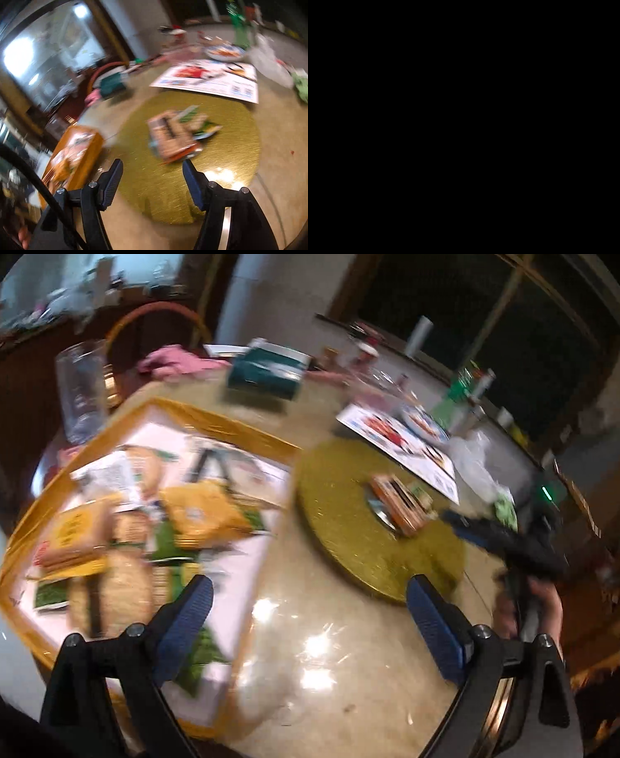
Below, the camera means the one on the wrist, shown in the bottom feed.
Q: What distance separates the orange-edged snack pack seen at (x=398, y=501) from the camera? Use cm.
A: Around 35 cm.
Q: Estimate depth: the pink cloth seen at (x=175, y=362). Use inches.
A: Approximately 17 in.
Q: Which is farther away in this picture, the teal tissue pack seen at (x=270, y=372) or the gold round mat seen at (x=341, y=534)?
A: It's the teal tissue pack.
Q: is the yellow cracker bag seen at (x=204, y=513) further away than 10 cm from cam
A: Yes.
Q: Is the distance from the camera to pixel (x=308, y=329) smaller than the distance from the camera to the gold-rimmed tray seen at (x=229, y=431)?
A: No.
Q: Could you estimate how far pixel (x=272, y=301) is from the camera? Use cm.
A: That's 128 cm.
